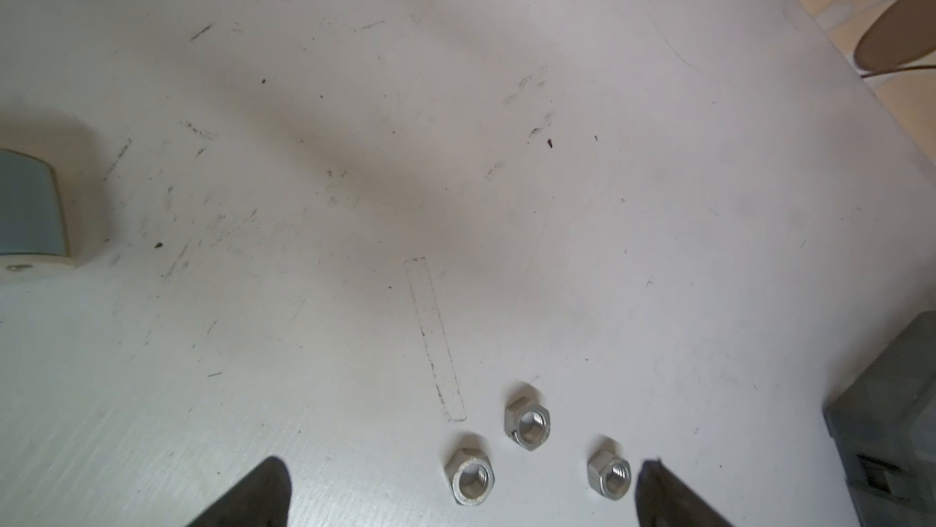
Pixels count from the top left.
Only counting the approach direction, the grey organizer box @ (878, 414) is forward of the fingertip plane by 15 cm.
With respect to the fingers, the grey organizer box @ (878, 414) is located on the right.
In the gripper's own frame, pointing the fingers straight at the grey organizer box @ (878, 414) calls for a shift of 34 cm to the right and 13 cm down.
